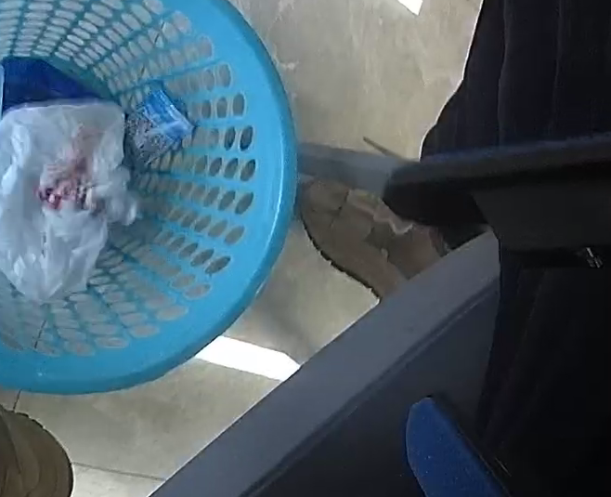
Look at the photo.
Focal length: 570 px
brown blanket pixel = Brown blanket not found
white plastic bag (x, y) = (x=56, y=197)
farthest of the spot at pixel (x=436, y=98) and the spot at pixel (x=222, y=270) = The spot at pixel (x=436, y=98)
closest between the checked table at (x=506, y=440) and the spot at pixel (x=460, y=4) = Not in view
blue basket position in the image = (x=65, y=364)
